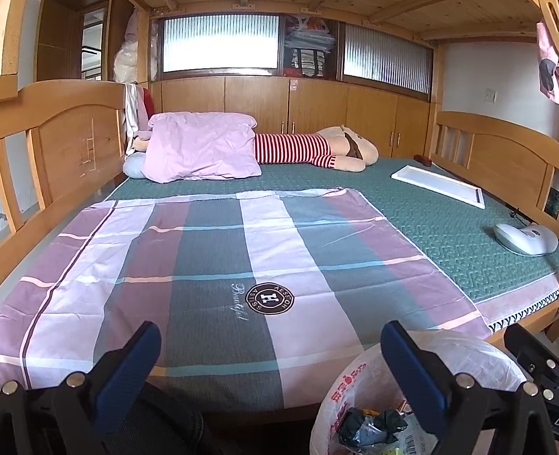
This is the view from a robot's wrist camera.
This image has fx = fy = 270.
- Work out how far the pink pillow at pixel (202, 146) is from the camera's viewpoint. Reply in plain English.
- 42.0 in.
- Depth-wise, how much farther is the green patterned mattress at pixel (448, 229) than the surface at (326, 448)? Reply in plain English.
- Roughly 22.7 in farther from the camera.
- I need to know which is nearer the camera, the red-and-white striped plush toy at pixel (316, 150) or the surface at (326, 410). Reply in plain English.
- The surface at (326, 410), it seems.
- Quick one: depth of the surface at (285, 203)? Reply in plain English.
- I'd estimate 32.4 in.
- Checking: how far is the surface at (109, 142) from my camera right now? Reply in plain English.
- About 37.1 in from the camera.
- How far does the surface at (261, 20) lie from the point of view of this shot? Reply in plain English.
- Roughly 51.6 in.
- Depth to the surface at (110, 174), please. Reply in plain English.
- Its depth is about 37.8 in.
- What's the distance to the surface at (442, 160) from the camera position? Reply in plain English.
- Its depth is about 63.9 in.
